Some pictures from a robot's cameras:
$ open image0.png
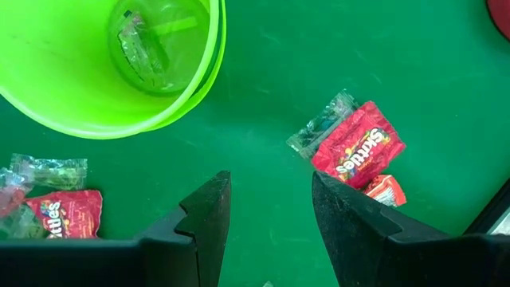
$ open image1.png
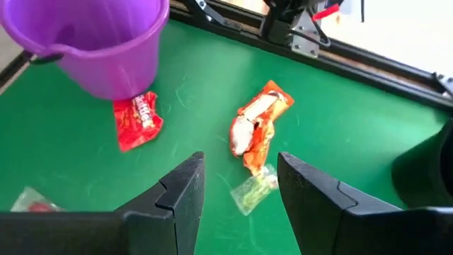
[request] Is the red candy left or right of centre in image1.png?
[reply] Left.
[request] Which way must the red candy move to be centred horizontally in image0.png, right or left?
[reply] Left.
